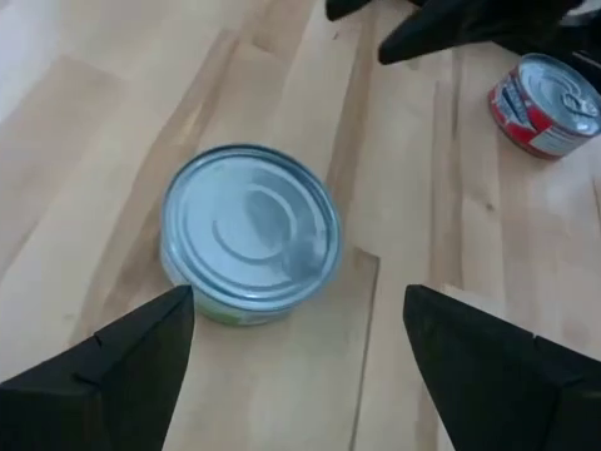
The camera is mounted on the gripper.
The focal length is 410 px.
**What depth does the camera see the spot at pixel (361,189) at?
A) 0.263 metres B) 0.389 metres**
A

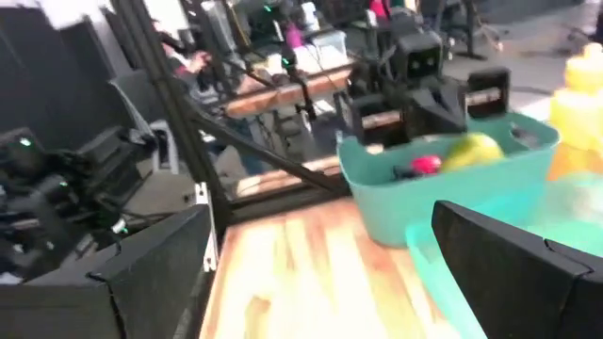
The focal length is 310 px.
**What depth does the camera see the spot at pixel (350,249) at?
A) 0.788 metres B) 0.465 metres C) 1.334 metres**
B

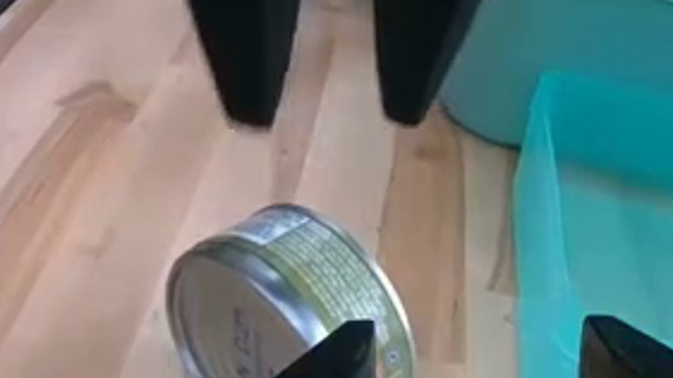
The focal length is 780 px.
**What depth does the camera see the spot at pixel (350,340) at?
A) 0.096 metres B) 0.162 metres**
A

